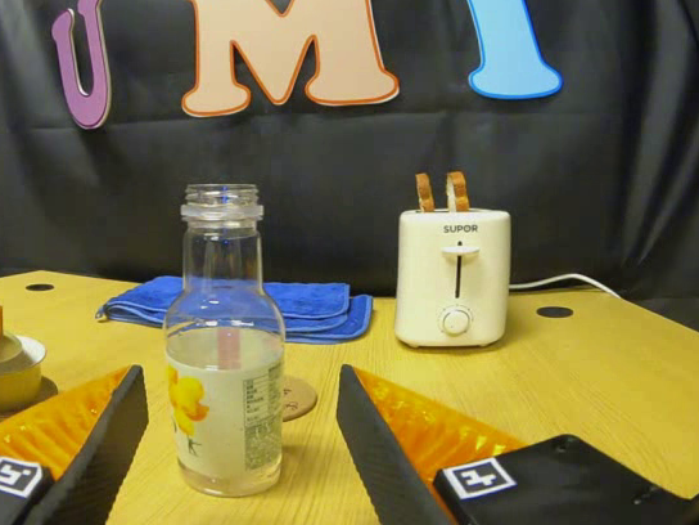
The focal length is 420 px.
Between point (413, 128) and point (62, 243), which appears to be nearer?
point (413, 128)

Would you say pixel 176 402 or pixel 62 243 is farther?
pixel 62 243

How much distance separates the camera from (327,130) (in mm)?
616

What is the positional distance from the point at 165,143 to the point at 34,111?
0.388 metres

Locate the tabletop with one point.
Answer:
(623,378)

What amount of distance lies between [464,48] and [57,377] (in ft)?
2.451

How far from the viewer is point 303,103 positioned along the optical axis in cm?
60.7

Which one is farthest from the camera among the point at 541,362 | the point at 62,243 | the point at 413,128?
the point at 62,243

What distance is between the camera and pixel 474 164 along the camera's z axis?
611mm

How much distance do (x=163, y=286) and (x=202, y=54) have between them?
0.464 m

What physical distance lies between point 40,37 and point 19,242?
572mm

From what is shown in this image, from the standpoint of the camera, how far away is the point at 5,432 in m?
0.079

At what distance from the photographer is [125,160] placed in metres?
0.660

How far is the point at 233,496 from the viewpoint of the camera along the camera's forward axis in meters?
0.204

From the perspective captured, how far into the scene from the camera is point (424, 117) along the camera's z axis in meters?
0.599

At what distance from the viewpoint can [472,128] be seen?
596mm

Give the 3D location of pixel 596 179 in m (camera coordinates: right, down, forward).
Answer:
(0.430, -0.130, 0.592)

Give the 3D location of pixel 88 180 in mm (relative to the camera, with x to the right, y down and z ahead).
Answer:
(-514, -172, 679)
